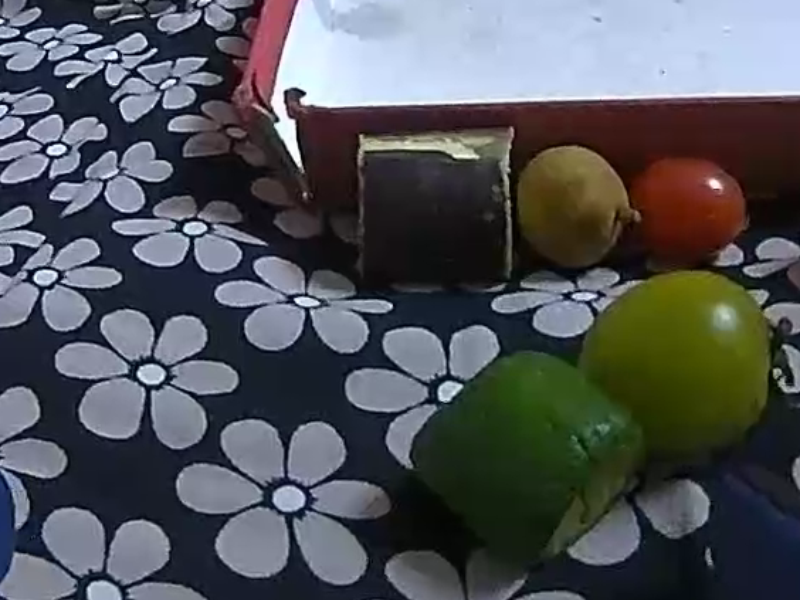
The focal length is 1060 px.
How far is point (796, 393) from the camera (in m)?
0.194
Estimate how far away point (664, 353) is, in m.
0.175
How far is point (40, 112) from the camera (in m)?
0.328
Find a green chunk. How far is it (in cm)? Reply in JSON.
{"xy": [534, 451], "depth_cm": 16.5}
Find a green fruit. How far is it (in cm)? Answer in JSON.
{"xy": [682, 349], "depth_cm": 17.5}
